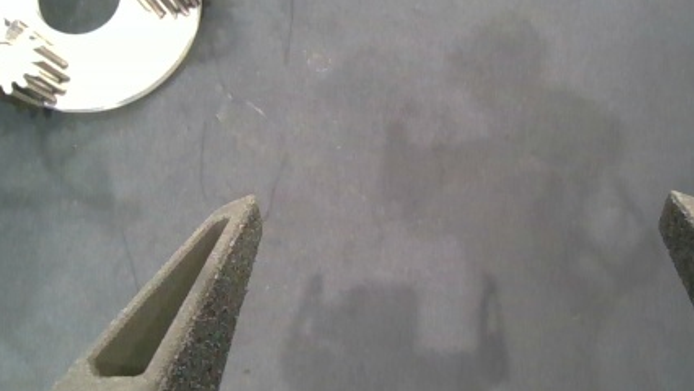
the spot at x=235, y=17 distance from viewpoint (cm) = 34.3
the spot at x=580, y=33 depth from viewpoint (cm) = 33.2
the spot at x=598, y=25 distance from viewpoint (cm) = 33.2
depth at the spot at x=15, y=372 (cm) = 31.5
sensor-to-spot at x=69, y=28 distance (cm) = 34.3
the spot at x=20, y=65 z-depth (cm) = 30.8
spatial distance the spot at x=352, y=21 to the spot at x=235, y=17 (cm) = 7.1
the spot at x=352, y=21 depth (from camera) (cm) = 34.0
